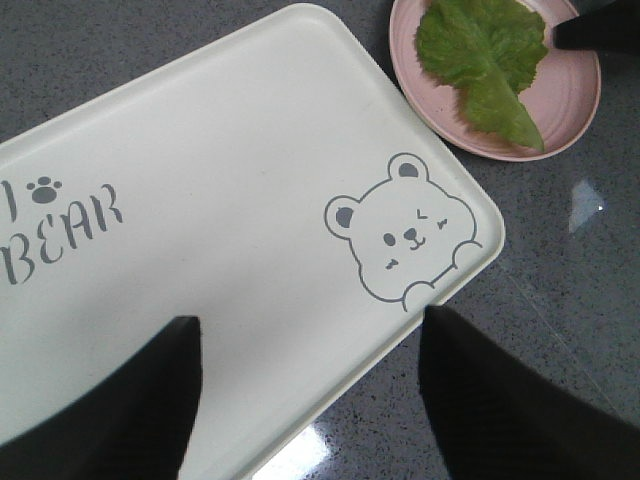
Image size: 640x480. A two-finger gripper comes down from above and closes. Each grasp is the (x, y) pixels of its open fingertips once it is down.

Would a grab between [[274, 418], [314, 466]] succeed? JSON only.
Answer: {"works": false, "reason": "slips"}

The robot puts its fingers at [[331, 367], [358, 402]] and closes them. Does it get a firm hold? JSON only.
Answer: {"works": true}

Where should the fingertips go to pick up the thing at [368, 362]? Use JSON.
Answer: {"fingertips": [[344, 356], [370, 389]]}

